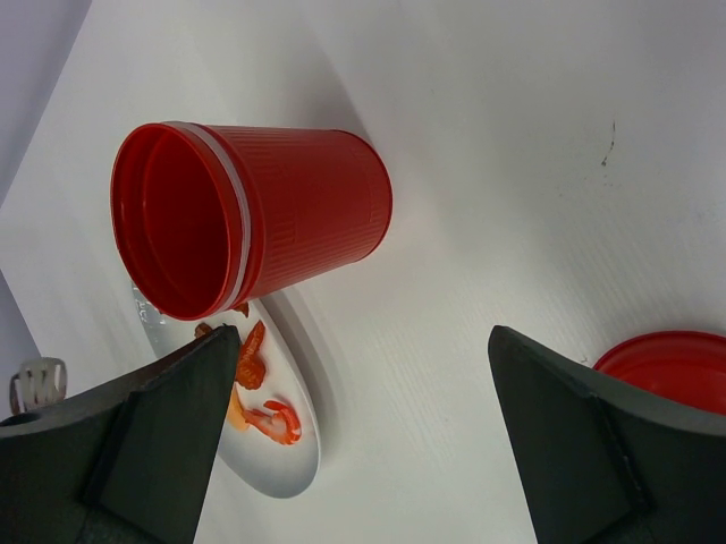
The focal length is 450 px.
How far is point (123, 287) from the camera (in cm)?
57.2
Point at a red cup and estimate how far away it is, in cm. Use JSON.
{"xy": [230, 214], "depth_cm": 20.3}
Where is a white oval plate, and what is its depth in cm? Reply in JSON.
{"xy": [280, 470], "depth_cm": 44.8}
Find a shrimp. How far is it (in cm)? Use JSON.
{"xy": [280, 425], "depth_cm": 43.7}
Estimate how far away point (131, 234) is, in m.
0.265
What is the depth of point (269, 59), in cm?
35.4
